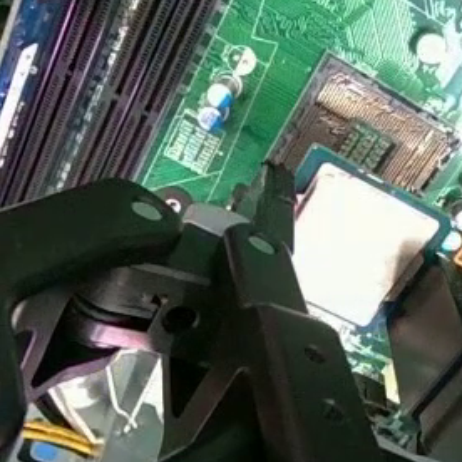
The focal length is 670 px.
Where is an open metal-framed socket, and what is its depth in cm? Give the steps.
Position in the image: (382, 119)
Edge pixels: (297, 103), (428, 180)
Apparent size = sqrt((428 - 297)^2 + (180 - 103)^2) = 152 px
Physical size ≈ 4.1 cm
Depth = focal length * physical size / apparent size = 670 * 4.1 / 152 = 18.1 cm
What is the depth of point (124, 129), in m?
0.17
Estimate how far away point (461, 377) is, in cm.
12.8
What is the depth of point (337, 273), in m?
0.16
